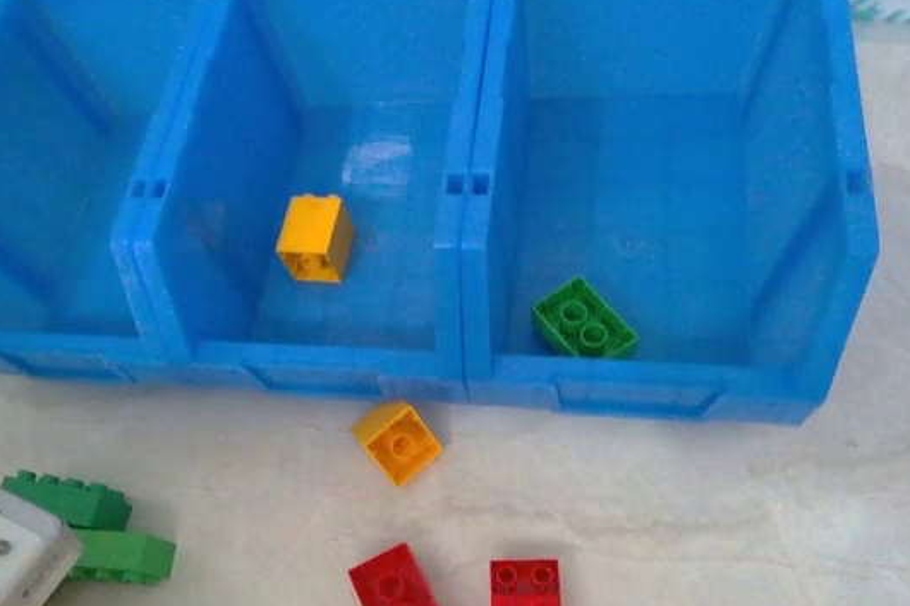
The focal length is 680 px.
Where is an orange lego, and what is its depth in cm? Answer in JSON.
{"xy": [315, 236], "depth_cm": 38.7}
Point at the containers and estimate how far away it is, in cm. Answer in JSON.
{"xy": [476, 163], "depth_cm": 28.7}
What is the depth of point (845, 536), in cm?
30.9
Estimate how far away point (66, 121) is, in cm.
45.5
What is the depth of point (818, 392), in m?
0.277
